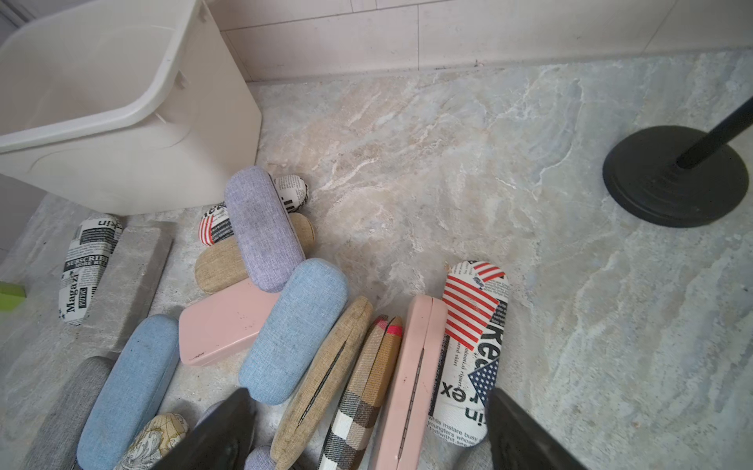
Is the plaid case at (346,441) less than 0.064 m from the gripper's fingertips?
no
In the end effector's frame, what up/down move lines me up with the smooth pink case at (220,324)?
down 0.124 m
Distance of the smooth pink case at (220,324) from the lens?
0.311 m
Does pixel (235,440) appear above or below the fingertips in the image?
below
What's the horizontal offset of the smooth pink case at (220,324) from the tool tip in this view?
left 0.171 m
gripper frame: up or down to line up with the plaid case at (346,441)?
down
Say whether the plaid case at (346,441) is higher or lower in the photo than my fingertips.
lower
